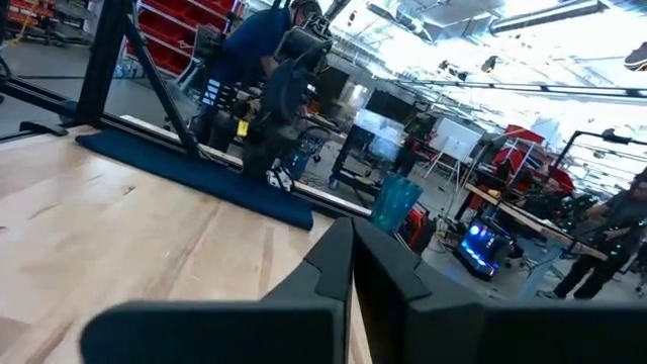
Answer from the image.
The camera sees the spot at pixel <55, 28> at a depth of 3.85 m.
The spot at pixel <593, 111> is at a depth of 3.98 m.
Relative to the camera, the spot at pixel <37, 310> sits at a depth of 0.27 m.
